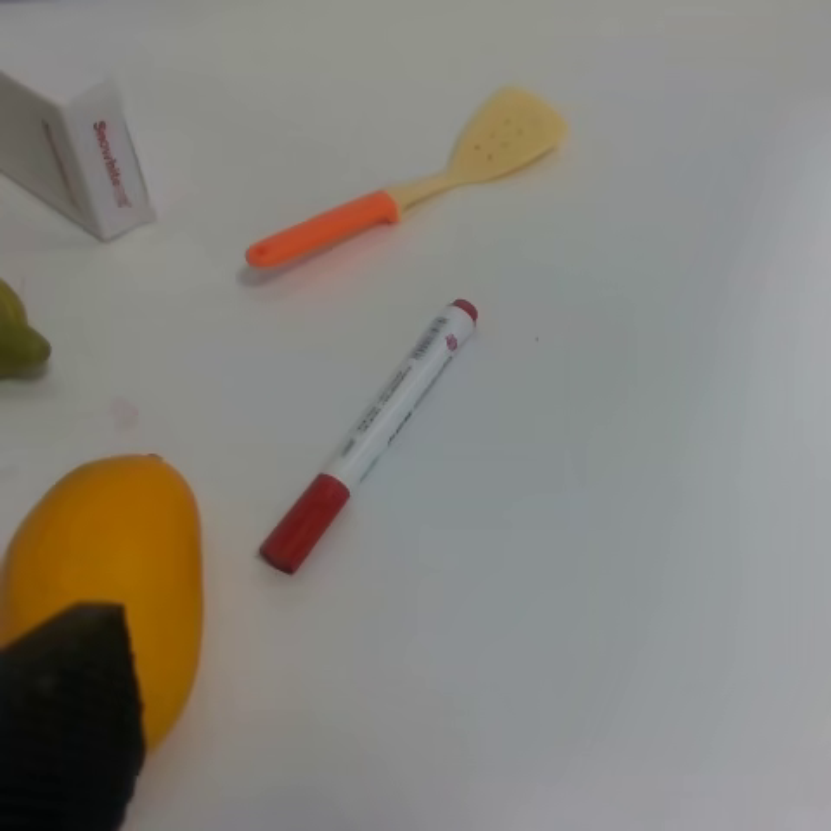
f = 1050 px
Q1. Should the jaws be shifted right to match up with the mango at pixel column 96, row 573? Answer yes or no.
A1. No.

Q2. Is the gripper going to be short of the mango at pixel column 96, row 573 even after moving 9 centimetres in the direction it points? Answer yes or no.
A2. Yes.

